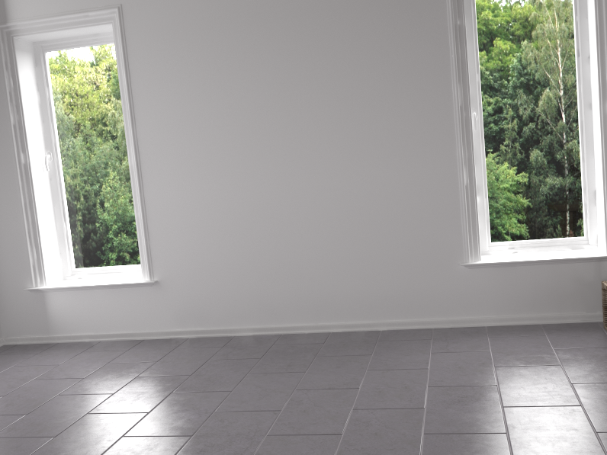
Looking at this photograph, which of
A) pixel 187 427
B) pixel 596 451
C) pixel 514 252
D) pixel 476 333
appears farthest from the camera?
pixel 514 252

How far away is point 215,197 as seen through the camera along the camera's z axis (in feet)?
13.6

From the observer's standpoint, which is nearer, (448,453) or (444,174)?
(448,453)

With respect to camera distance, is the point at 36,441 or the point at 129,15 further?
the point at 129,15

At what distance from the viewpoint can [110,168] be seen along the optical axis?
4580mm

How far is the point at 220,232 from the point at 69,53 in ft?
5.32

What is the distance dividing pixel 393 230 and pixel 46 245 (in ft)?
7.60

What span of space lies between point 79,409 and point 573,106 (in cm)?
313

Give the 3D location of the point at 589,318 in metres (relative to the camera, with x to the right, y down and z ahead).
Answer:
(1.61, 0.51, 3.77)

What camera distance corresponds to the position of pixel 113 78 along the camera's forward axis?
4499 mm

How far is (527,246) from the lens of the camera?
4.05 m

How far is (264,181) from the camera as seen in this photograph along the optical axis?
409 cm

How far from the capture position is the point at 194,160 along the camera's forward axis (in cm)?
416

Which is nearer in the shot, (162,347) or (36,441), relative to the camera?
(36,441)

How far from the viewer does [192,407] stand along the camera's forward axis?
3030mm

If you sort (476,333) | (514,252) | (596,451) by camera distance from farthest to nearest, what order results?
(514,252) → (476,333) → (596,451)

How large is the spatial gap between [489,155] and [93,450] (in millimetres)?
2717

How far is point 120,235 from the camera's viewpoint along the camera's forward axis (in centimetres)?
462

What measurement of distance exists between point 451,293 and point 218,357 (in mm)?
1390

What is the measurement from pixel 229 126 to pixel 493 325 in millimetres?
1953

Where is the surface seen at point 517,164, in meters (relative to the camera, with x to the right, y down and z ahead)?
(1.28, -0.38, 4.02)

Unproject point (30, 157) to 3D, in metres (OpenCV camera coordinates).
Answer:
(-1.77, -0.46, 4.44)

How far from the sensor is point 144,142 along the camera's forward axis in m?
4.22
